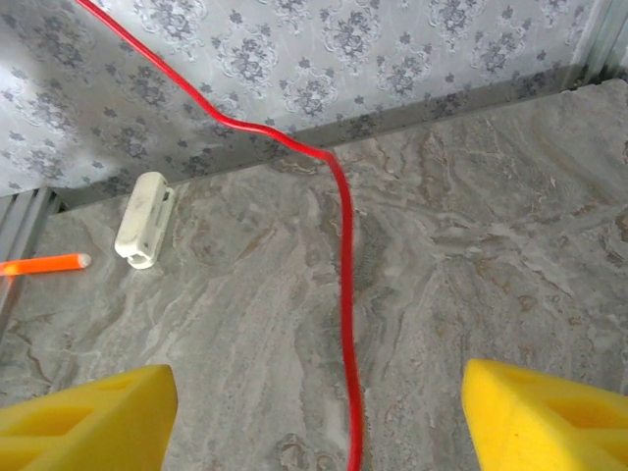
<question>Find the depth of the spot at pixel [210, 168]. Give it in millimetres.</question>
<answer>531</answer>
<question>I need to know which is nearer the camera, the spot at pixel [71, 114] or the spot at pixel [390, 381].</question>
<answer>spot at pixel [390, 381]</answer>
<question>Quick one: depth of the spot at pixel [325, 84]? Give it in millimetres.</question>
<answer>459</answer>
<question>If I'm looking through this camera, how far away is the spot at pixel [134, 220]? Give it in millimetres.</question>
<answer>386</answer>
<question>What depth does the camera see the spot at pixel [161, 87] at? Give it in millimetres.</question>
<answer>429</answer>
<question>For this image, determine the depth of the spot at pixel [410, 159]. Give it in millimetres.</question>
<answer>421</answer>
<question>Next, the distance between the spot at pixel [71, 114] and the spot at pixel [210, 168]. Give it in millimetres.</question>
<answer>172</answer>
